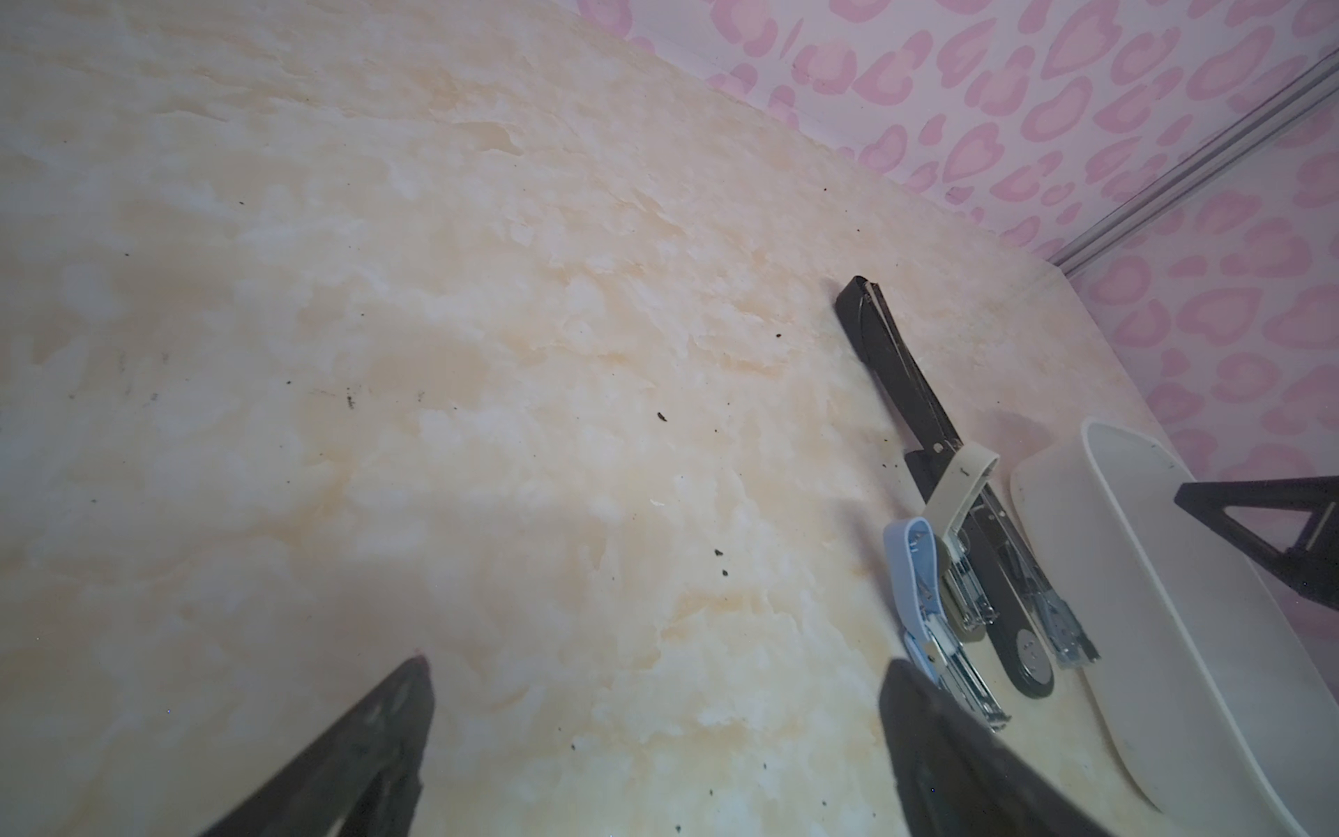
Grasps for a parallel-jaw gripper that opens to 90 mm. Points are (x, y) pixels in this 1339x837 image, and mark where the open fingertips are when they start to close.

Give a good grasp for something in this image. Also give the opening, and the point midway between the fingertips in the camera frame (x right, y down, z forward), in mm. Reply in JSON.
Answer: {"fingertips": [[883, 654], [966, 645]], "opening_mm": 70, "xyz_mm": [153, 121, 259]}

